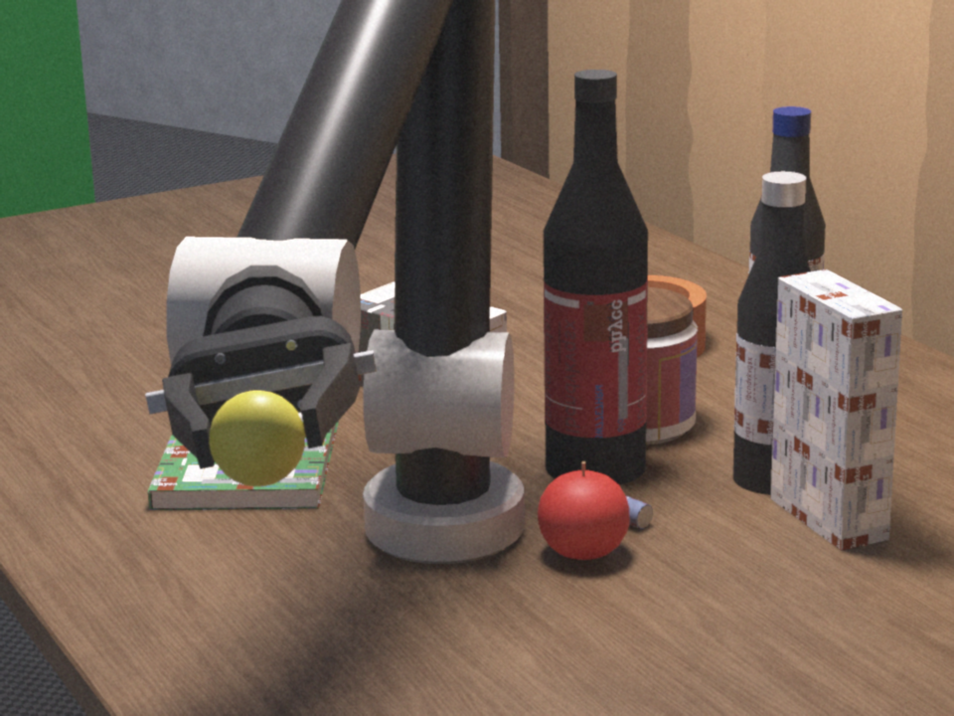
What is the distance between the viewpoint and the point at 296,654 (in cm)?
124.3

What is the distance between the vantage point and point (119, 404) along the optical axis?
5.378 feet

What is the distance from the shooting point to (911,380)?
65.04 inches

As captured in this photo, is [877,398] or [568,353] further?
[568,353]

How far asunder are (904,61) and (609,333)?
1.974 feet

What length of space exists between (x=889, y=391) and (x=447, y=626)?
13.26 inches

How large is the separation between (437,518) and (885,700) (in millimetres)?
330

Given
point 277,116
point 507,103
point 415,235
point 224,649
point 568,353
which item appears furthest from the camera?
point 277,116

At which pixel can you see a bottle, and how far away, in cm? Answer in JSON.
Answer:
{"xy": [595, 302], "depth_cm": 141.5}

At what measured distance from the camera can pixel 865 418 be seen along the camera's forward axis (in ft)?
4.367

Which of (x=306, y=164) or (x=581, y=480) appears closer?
(x=306, y=164)

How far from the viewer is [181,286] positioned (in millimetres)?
1092

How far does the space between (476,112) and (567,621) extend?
0.342 meters

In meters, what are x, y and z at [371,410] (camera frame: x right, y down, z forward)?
(-0.071, 0.035, 1.331)

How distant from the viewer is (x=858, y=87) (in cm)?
193.7

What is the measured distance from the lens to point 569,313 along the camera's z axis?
4.672ft

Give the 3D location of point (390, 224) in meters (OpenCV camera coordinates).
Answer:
(-0.092, -0.141, 2.097)

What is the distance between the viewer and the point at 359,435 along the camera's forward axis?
1.568 m
